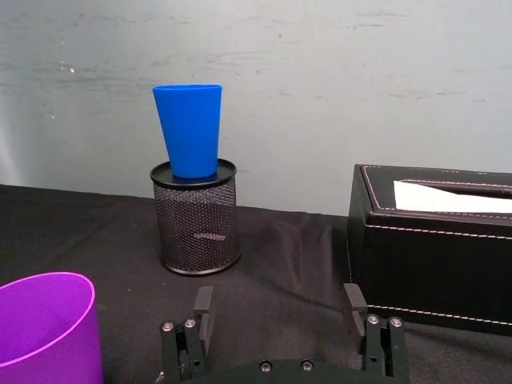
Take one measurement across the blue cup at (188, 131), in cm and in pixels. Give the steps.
Physical size ~ 4.9 cm
Endpoints: (163, 131), (218, 131)
Apparent size = 218 - 163 = 55 px
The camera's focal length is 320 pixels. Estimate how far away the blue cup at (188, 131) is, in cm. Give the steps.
Depth = focal length * physical size / apparent size = 320 * 4.9 / 55 = 28.5 cm
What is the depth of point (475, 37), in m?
0.58
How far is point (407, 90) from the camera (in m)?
0.64
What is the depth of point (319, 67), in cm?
65.4
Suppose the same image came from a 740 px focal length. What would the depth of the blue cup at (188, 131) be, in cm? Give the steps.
Depth = focal length * physical size / apparent size = 740 * 4.9 / 55 = 65.9 cm
